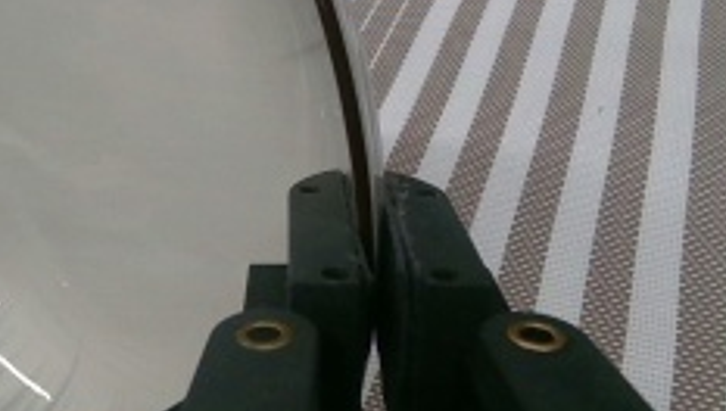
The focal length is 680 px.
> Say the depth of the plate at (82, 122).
0.160 m
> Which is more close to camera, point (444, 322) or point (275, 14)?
point (444, 322)
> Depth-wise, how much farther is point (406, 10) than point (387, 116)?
0.045 m
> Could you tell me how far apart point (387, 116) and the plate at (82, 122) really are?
0.114 m
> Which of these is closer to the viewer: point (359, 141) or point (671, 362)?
point (359, 141)
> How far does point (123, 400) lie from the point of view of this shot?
0.164 m
